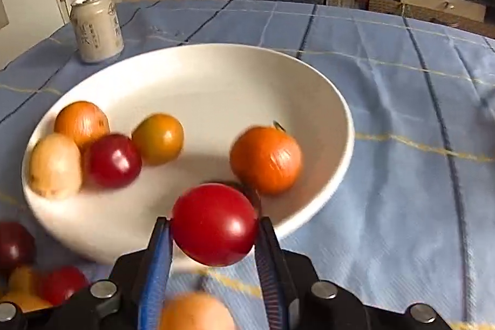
A rope from the camera is just long enough to reach the small bright red fruit at (212, 217). Would it reach the dark red fruit at (8, 244) too?

No

Which side of the yellow-orange round fruit at (266, 159) is the inner side, facing the dark red fruit at (8, 244), in the image, right or left?

Left

Interpolating halfway from the yellow-orange round fruit at (266, 159) toward the dark red fruit at (8, 244), is the new point to the left or right of where you started?

Left

Moving the dark red fruit at (8, 244) and the small bright red fruit at (212, 217) only sideways so that one eclipses the other as seen from the camera, which gets eclipsed, the small bright red fruit at (212, 217) or the dark red fruit at (8, 244)?

The dark red fruit

